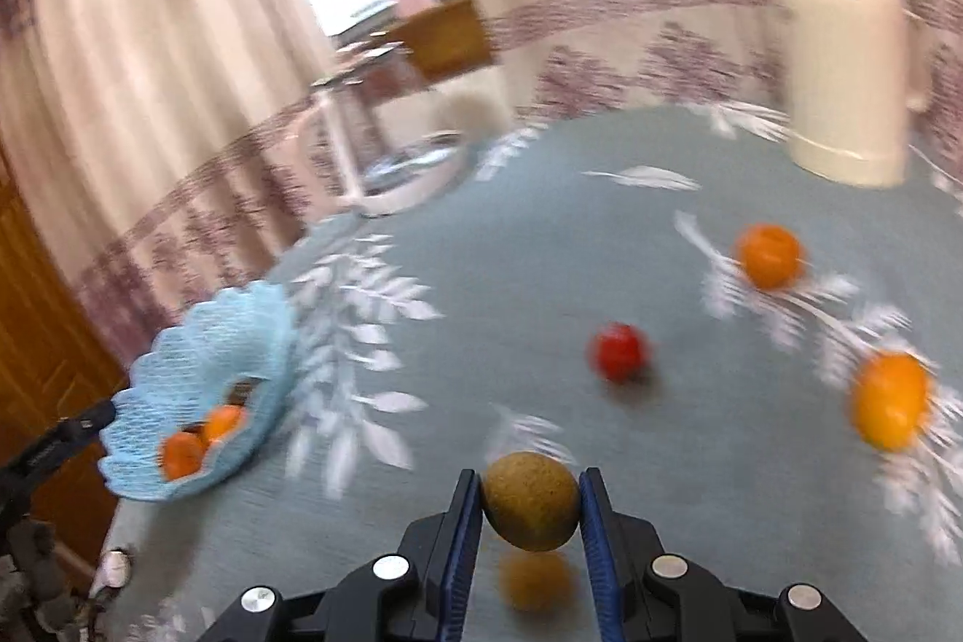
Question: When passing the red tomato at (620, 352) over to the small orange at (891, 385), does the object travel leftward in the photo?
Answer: no

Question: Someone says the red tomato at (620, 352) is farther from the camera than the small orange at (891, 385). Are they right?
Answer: yes

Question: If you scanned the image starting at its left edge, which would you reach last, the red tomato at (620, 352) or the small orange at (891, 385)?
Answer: the small orange

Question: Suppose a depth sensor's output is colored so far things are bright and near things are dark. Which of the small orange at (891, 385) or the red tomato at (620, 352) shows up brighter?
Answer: the red tomato

